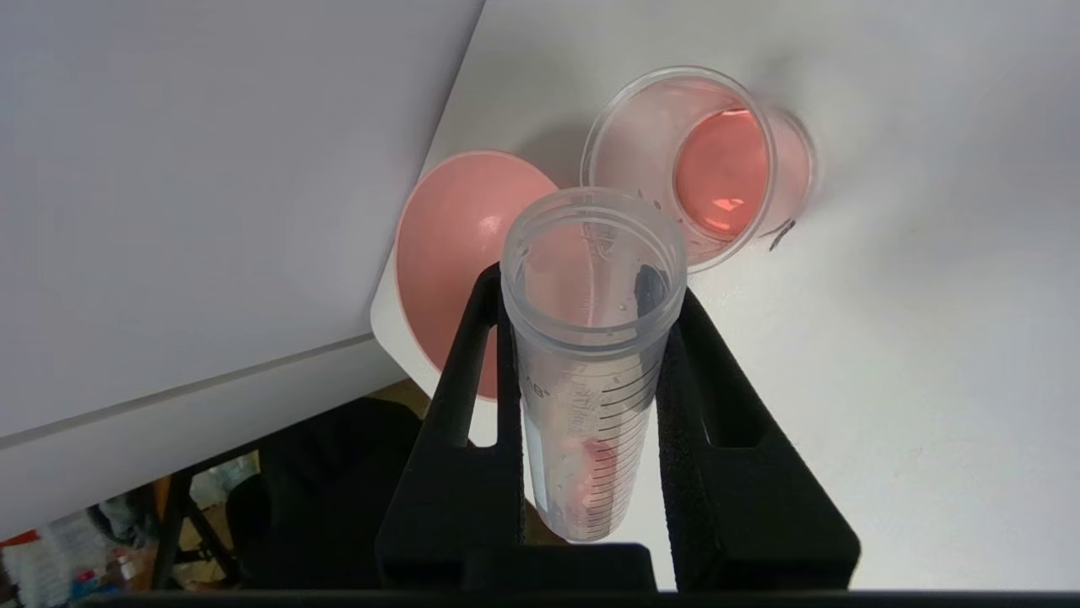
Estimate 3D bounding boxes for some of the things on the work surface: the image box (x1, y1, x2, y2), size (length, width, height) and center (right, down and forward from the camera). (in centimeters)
clear plastic cup: [581, 67, 814, 272], [8.1, 8.1, 10.6], [7.9, -6.2, 26.1] cm

